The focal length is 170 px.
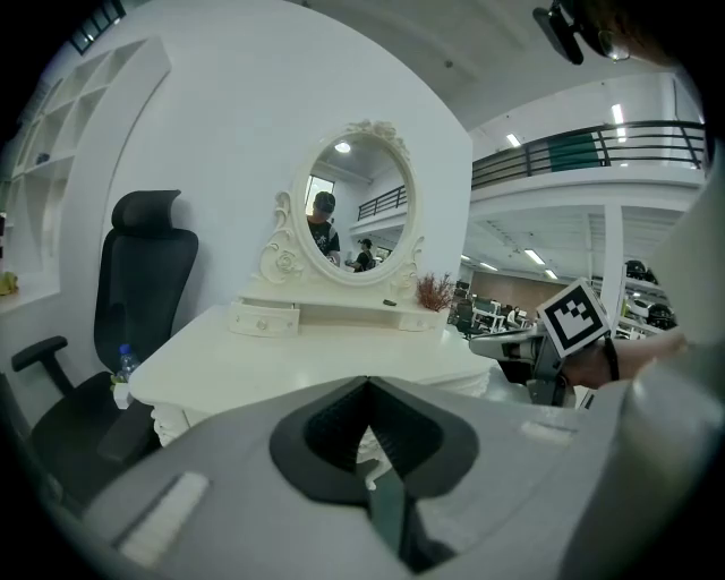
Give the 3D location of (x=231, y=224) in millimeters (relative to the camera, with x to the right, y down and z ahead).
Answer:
(-480, -239, 503)

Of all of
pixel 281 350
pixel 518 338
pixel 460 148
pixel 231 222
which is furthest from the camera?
pixel 460 148

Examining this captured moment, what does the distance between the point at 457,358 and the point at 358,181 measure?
28.98 inches

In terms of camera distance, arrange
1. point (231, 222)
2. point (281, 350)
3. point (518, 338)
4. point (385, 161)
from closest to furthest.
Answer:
point (518, 338) → point (281, 350) → point (231, 222) → point (385, 161)

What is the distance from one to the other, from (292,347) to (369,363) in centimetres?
18.3

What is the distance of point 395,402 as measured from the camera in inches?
3.06

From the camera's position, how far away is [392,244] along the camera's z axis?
733 mm

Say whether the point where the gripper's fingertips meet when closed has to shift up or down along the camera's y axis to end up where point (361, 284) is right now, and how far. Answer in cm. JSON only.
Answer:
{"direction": "up", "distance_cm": 7.7}

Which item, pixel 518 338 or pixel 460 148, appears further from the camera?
pixel 460 148

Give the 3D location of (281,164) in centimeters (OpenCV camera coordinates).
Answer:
(-31.2, -47.4, 51.9)

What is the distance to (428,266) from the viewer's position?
0.804m

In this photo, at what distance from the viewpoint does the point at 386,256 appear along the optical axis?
73.1 centimetres

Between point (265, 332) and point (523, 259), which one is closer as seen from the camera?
point (265, 332)

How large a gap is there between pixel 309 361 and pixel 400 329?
1.344ft

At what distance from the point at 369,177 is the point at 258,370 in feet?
2.454

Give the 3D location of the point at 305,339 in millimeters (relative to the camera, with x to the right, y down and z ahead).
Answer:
(-157, 128, 429)

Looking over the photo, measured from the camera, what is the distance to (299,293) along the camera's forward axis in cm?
51.7

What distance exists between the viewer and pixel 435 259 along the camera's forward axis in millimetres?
821

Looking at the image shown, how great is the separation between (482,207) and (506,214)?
418mm

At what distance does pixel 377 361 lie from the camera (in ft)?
1.279

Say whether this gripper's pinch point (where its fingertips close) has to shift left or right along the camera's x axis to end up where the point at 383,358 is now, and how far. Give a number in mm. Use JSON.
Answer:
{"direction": "right", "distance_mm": 38}

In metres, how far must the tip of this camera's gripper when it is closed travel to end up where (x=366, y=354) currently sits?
0.330

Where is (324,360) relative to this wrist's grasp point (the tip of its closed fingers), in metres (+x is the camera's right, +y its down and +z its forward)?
(-0.095, 0.098, 0.240)

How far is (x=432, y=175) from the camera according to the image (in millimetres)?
718

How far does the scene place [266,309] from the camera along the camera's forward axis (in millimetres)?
368

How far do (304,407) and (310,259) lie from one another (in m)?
0.539

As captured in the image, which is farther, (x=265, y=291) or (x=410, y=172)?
(x=410, y=172)
